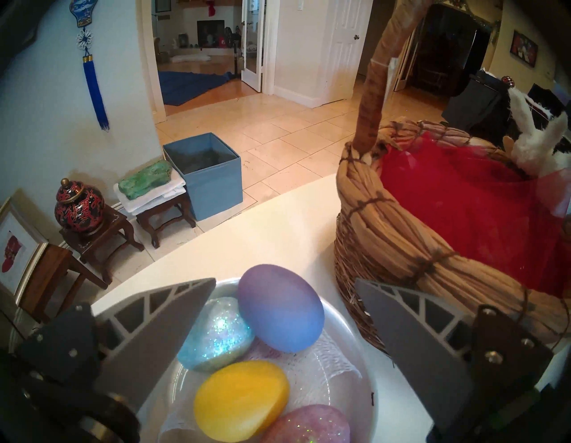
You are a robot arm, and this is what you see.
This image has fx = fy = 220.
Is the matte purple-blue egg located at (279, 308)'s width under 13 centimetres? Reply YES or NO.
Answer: YES
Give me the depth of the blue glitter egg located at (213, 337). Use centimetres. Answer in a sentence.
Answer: From where the picture was taken, the blue glitter egg located at (213, 337) is about 11.4 centimetres away.
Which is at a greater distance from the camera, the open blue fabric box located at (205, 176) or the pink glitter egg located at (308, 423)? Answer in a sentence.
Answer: Between the pink glitter egg located at (308, 423) and the open blue fabric box located at (205, 176), the one that lies farther from the camera is the open blue fabric box.
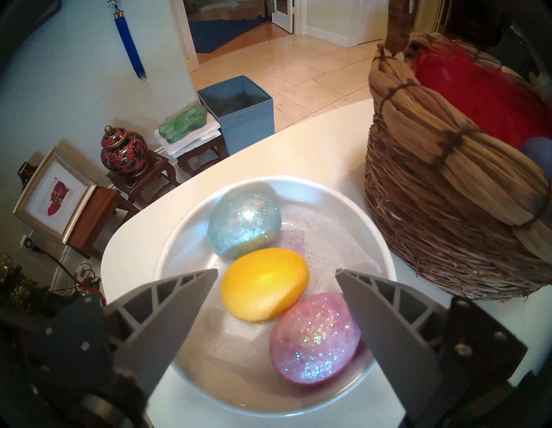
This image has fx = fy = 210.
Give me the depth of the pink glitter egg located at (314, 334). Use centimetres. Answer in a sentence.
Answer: From where the picture was taken, the pink glitter egg located at (314, 334) is about 9.5 centimetres away.
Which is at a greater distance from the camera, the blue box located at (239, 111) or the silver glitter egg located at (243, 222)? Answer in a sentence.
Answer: Between the silver glitter egg located at (243, 222) and the blue box located at (239, 111), the one that lies farther from the camera is the blue box.
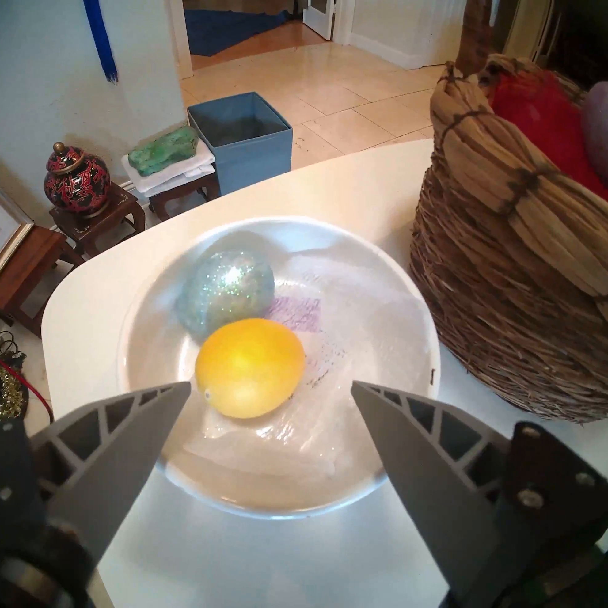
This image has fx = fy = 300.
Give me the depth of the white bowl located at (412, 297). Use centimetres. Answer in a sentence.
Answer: From where the picture was taken, the white bowl located at (412, 297) is about 13.4 centimetres away.
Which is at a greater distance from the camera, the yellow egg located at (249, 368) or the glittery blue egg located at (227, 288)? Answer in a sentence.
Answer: Between the glittery blue egg located at (227, 288) and the yellow egg located at (249, 368), the one that lies farther from the camera is the glittery blue egg.
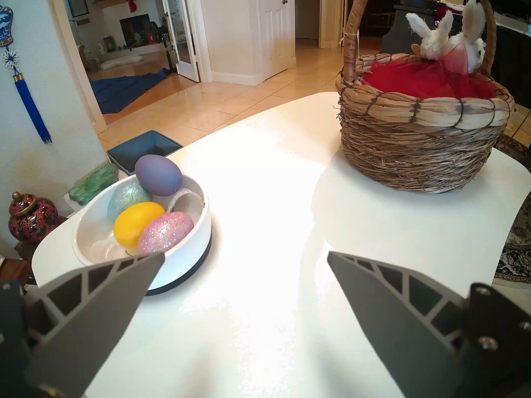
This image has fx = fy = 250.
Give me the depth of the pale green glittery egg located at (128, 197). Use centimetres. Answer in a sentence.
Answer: From where the picture was taken, the pale green glittery egg located at (128, 197) is about 25.9 centimetres away.
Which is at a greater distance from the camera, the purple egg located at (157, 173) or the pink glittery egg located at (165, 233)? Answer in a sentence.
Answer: Between the pink glittery egg located at (165, 233) and the purple egg located at (157, 173), the one that lies farther from the camera is the purple egg.
